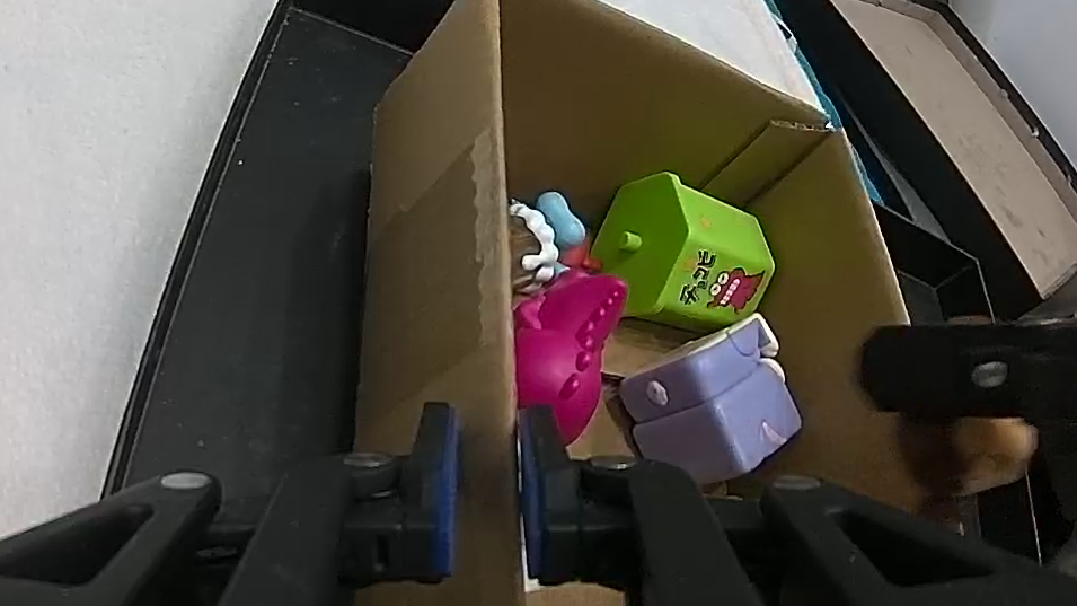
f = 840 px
<question>To push the purple box toy at pixel <709, 409> off the nearer of the photo's left and right edges, which side of it do I poke, right or left?
[A] left [B] right</question>
<answer>[A] left</answer>
<question>For a loop over y counting down from height-1 in top-left-origin pixel coordinates, which is reached first, the green cube toy at pixel <690, 256> or the purple box toy at pixel <709, 409>?
[A] the green cube toy [B] the purple box toy</question>
<answer>[B] the purple box toy</answer>
